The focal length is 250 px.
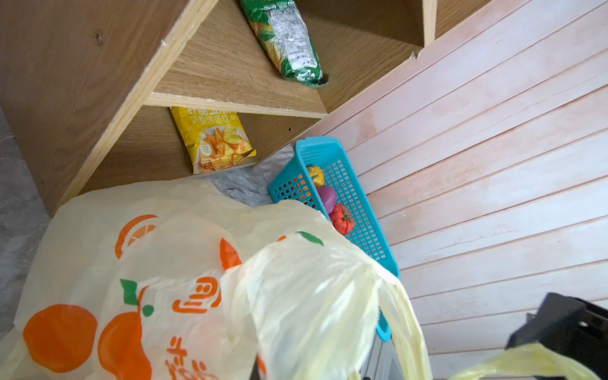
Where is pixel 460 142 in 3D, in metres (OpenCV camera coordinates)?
(0.336, -0.096, 0.600)

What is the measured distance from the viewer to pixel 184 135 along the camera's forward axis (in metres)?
0.324

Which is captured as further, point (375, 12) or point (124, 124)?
point (375, 12)

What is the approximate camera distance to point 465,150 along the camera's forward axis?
1.966ft

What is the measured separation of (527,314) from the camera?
60.7cm

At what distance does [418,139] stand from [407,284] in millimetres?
350

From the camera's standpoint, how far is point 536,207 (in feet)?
1.871

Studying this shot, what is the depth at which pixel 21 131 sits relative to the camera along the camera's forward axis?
0.626ft

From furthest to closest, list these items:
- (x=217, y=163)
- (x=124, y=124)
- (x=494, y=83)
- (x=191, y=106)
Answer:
(x=494, y=83)
(x=217, y=163)
(x=191, y=106)
(x=124, y=124)

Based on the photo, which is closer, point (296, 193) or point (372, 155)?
point (296, 193)

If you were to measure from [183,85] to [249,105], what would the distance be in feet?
0.221

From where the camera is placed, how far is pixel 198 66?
179 millimetres

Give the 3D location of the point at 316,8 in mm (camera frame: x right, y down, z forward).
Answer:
(15, -246, 380)

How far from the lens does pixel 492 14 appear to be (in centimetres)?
54.5

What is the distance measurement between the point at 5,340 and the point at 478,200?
749 mm

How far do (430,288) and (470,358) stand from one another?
182 millimetres

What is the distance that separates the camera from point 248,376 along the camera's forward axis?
3.88 inches
